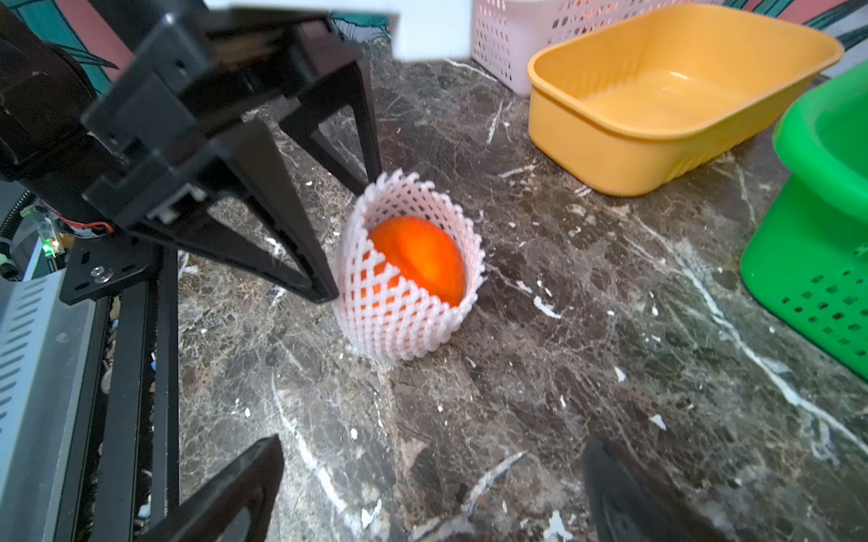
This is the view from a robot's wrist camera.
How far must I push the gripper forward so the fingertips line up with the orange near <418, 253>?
It's 9.2 centimetres.

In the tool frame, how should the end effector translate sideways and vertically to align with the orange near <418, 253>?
Move the gripper 0.7 centimetres left and 2.5 centimetres up.

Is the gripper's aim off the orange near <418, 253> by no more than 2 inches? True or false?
True.

